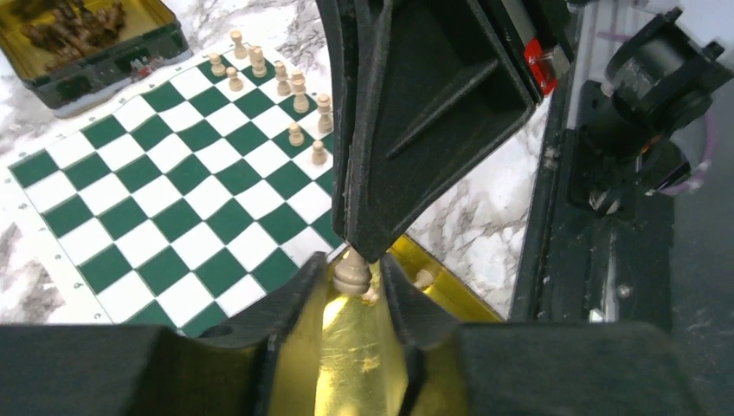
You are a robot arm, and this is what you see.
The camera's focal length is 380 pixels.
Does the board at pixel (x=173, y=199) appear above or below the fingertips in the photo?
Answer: above
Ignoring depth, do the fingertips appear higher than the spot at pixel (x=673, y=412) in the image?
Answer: yes
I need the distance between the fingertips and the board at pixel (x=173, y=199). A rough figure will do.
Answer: 30 cm
